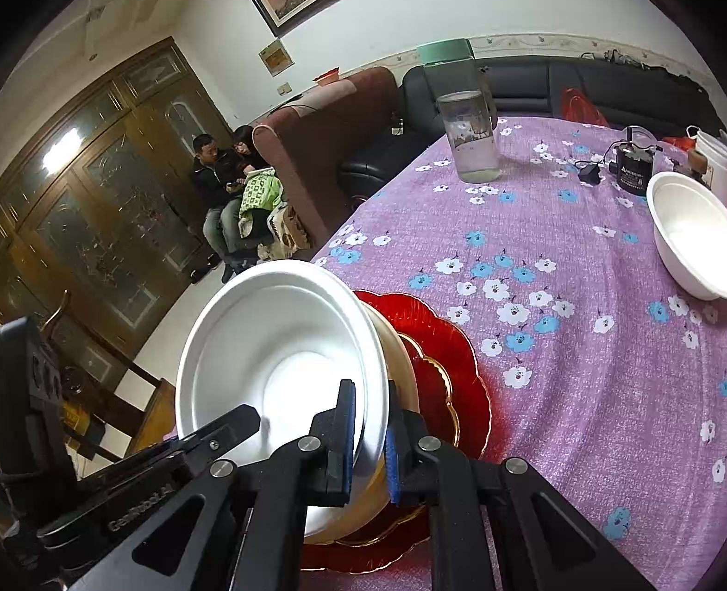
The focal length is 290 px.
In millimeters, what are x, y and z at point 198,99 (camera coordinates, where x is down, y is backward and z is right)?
(-2163, -2147, -1769)

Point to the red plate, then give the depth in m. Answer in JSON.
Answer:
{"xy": [454, 355], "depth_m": 0.168}

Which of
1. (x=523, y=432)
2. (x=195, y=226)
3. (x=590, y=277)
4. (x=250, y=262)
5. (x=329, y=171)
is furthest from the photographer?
(x=195, y=226)

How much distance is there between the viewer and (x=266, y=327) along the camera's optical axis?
156mm

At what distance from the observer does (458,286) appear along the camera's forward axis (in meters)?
0.250

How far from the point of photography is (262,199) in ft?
5.412

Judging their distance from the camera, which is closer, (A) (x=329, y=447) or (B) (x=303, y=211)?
(A) (x=329, y=447)

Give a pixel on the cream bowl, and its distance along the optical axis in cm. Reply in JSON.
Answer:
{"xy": [398, 364], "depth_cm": 11.9}

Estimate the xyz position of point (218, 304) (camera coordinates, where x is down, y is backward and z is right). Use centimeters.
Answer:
(0.4, -14.6, -8.2)

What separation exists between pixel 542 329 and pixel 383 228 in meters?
0.226

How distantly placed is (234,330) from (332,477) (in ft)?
0.381

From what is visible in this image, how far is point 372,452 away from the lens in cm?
8.6

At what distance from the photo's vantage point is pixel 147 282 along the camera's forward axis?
223.8 centimetres

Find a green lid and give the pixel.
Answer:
(446,51)

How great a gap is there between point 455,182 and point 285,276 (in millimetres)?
334

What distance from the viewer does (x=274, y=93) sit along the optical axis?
2.007 metres

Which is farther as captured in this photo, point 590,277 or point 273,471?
point 590,277

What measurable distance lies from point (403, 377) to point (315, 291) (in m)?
0.057

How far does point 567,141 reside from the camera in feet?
1.136

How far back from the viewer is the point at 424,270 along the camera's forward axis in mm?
282
